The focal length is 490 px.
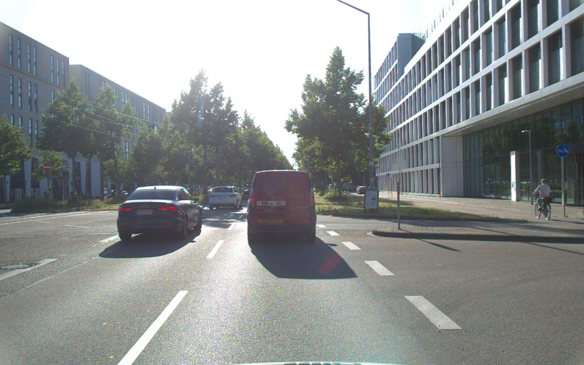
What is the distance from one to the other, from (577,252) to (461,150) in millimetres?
45659

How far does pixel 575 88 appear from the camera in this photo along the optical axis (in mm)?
27379

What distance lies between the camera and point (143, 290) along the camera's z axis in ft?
23.1

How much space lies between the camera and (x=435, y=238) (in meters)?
13.1

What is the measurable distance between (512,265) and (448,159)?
47.5 m

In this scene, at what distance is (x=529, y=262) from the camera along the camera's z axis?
9.11 m

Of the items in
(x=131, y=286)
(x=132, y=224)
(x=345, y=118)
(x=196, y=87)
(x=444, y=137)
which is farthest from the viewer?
(x=444, y=137)

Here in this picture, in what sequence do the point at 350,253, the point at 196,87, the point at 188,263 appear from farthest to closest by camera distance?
the point at 196,87 > the point at 350,253 > the point at 188,263

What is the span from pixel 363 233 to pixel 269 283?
24.2ft

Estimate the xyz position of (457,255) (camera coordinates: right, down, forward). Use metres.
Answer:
(3.24, 1.46, 9.86)

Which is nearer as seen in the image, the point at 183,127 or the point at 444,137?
the point at 183,127

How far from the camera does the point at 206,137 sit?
1557 inches

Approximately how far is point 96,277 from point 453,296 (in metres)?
5.51

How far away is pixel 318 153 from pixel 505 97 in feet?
51.3

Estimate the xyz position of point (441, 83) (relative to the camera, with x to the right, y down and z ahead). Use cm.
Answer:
(1613, -1016, 5464)

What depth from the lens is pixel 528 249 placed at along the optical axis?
10.7 metres

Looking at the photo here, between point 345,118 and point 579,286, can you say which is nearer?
point 579,286

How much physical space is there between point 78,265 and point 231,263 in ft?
9.40

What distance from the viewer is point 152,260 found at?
962 centimetres

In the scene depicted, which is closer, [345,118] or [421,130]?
[345,118]

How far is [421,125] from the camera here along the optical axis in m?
64.8

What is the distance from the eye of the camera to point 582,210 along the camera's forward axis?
975 inches

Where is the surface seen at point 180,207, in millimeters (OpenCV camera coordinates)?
(-3039, 692, 12808)
